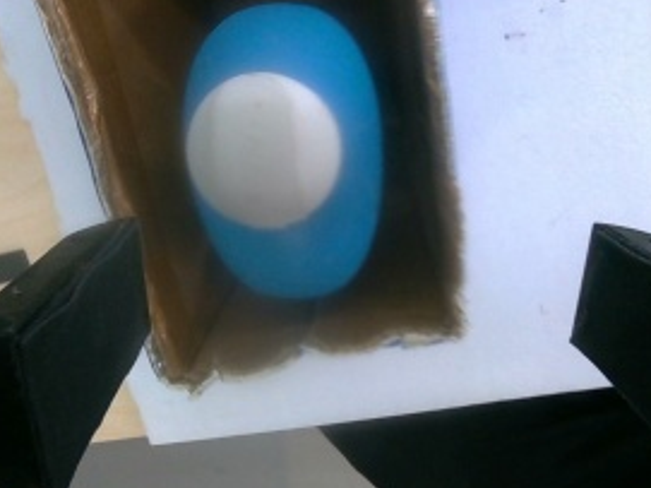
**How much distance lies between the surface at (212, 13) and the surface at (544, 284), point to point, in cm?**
I get 24.5cm.

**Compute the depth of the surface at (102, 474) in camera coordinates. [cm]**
126.9cm from the camera.

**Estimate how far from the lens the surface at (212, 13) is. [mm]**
274mm from the camera.

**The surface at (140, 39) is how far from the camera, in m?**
Somewhere near 0.179m.

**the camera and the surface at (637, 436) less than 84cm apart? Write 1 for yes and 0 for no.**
1

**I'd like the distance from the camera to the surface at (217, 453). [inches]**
About 47.8in from the camera.

